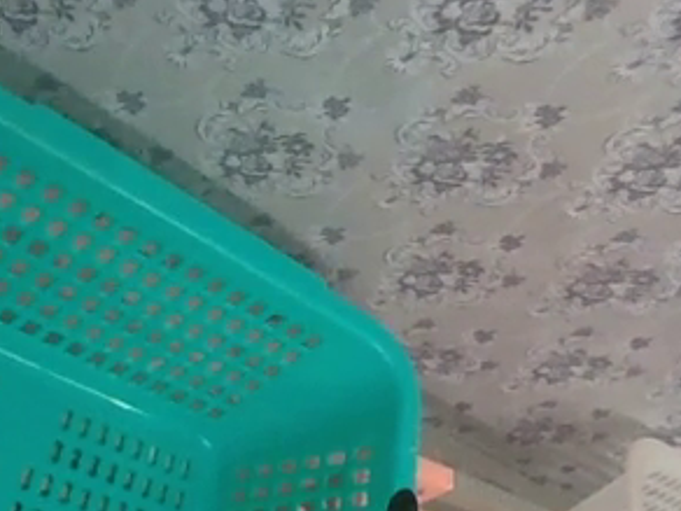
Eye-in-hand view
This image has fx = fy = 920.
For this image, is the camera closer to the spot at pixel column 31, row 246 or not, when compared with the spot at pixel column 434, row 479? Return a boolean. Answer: True
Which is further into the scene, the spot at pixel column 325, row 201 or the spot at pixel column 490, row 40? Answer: The spot at pixel column 325, row 201.
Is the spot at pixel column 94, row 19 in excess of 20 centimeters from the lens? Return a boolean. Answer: True
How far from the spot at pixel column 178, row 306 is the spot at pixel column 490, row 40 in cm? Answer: 16.5 centimeters.
